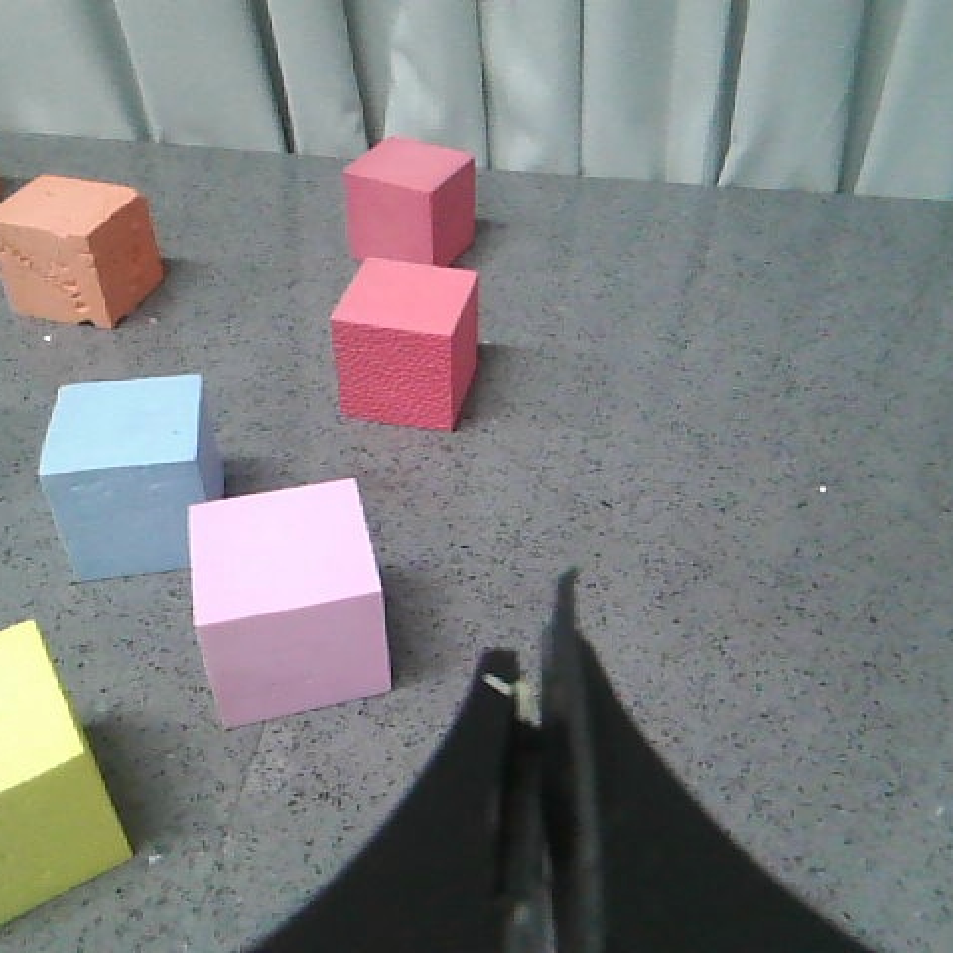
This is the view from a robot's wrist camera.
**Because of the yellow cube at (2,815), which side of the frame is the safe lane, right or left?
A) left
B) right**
B

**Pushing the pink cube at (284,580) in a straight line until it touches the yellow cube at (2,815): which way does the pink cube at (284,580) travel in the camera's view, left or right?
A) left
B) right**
A

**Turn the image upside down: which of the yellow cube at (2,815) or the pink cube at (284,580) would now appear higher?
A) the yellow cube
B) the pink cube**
A

